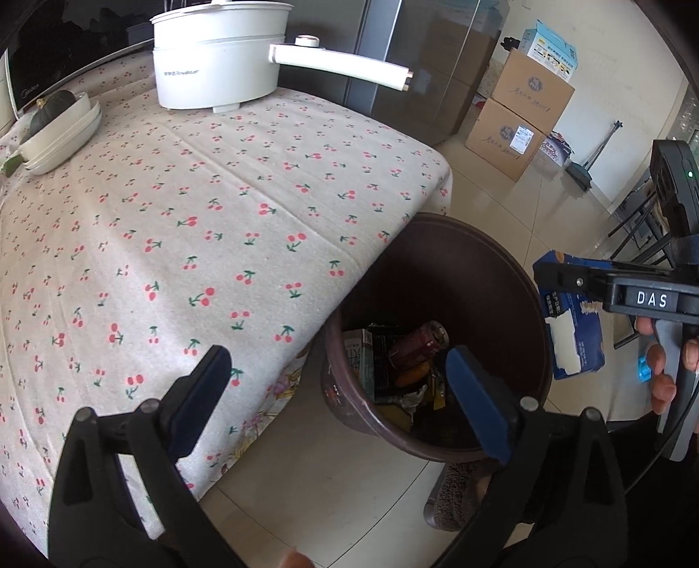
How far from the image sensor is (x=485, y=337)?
1.100ft

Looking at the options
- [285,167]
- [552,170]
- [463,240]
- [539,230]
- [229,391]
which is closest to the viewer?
[229,391]

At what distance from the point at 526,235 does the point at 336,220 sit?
3.073ft

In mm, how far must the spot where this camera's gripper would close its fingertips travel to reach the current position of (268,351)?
43

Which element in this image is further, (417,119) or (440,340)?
(417,119)

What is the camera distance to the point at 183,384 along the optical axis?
0.076 metres

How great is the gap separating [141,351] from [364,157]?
0.938ft

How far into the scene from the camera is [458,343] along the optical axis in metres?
0.391

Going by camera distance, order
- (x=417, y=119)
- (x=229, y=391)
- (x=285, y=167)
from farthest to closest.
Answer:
(x=417, y=119)
(x=285, y=167)
(x=229, y=391)

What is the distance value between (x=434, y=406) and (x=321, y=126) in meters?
0.449

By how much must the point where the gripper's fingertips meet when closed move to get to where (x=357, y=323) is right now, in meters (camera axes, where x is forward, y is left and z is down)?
(0.325, -0.034, 0.049)

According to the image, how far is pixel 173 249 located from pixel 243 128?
20.4 cm

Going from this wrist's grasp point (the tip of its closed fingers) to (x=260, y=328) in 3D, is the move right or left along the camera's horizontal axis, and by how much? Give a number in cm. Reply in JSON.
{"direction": "left", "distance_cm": 4.5}

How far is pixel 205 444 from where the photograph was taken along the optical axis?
0.119m

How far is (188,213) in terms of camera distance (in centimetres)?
19.6

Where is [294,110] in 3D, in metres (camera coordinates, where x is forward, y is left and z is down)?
(0.349, 0.066, -0.249)

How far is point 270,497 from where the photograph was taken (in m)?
0.315

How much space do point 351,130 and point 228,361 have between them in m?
0.332

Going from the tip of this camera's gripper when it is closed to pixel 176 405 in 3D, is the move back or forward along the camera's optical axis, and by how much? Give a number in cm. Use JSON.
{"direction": "back", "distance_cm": 6.5}

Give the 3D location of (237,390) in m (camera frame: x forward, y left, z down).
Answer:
(0.132, 0.056, 0.065)

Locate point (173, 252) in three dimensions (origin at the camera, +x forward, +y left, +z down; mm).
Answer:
(171, 121, -16)

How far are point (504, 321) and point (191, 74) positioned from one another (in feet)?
1.785

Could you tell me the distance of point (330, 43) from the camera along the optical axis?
16.05 inches

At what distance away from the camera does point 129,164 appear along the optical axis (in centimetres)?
22.7

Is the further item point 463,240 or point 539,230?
point 539,230

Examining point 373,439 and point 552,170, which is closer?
point 373,439

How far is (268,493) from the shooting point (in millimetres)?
317
